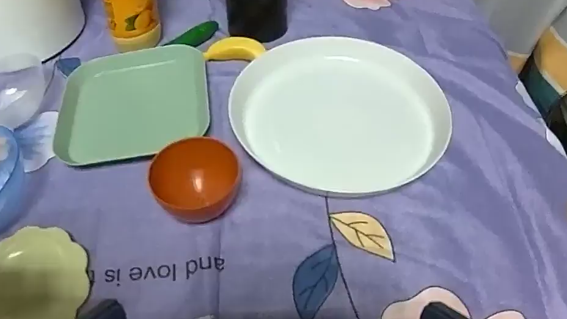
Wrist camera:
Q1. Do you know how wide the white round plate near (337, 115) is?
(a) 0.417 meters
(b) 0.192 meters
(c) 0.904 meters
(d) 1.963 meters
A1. (b)

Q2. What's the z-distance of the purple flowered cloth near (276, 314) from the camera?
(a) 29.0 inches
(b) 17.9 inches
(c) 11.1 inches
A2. (c)

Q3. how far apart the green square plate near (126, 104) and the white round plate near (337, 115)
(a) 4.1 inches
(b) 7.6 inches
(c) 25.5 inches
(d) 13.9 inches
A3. (b)

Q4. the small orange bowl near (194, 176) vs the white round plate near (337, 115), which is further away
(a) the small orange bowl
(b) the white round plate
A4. (b)

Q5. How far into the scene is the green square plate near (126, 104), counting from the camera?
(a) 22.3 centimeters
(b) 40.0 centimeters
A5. (b)

